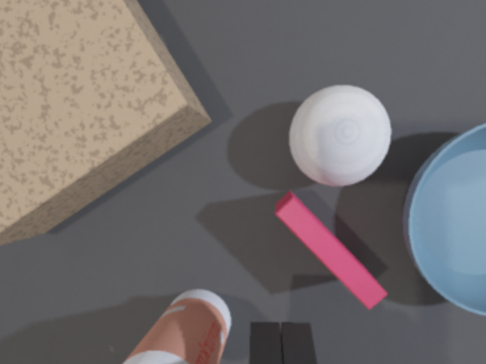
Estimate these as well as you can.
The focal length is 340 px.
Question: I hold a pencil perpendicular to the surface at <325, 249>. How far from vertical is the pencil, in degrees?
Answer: 0

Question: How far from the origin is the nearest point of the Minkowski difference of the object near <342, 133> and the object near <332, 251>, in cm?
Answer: 1.3

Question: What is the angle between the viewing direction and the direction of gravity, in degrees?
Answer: 6

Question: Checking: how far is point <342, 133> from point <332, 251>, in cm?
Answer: 5.5

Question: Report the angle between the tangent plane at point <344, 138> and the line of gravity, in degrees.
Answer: 82

